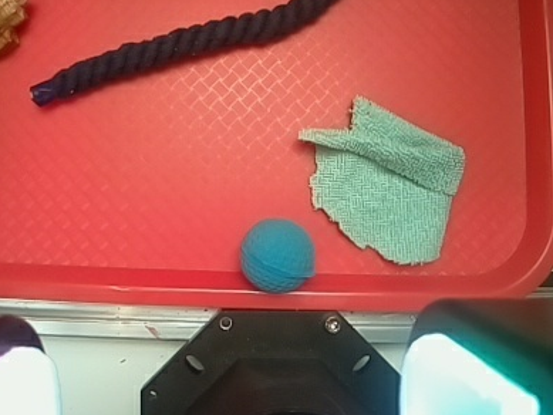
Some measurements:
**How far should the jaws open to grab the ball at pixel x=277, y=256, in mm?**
40

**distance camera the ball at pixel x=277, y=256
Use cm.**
24.6

